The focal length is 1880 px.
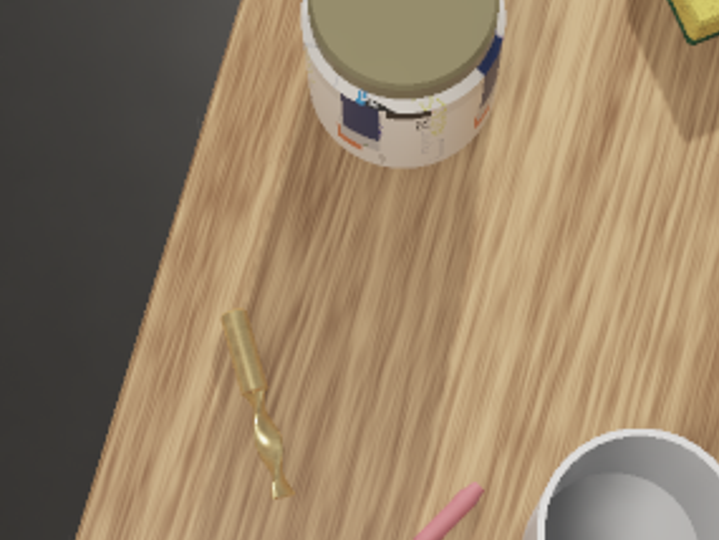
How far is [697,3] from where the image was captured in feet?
2.872

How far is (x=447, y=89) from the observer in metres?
0.801

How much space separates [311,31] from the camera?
0.807 m

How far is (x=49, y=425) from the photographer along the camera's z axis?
5.193ft

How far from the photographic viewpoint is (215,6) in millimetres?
1676

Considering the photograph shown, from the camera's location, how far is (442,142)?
0.854m

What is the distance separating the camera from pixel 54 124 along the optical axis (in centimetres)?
165.1

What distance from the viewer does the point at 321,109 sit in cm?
86.3
